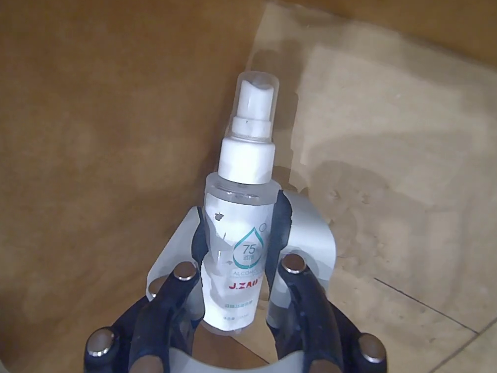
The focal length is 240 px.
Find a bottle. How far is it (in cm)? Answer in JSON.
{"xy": [241, 195], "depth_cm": 10.9}
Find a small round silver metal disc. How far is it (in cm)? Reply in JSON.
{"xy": [100, 342], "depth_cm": 6.8}
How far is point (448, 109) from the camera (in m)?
0.092
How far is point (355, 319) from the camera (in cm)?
14.2
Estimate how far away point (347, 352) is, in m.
0.069
